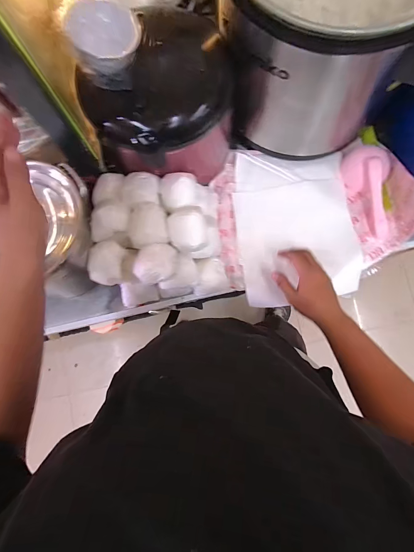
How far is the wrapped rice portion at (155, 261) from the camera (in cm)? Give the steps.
Opposite edges: (133, 265), (176, 265)
Physical span ≈ 7.8 cm
Span in the image = 176 - 133 = 43 px
Focal length ≈ 290 px
Depth = focal length * physical span / span in the image = 290 * 7.8 / 43 = 52.6 cm
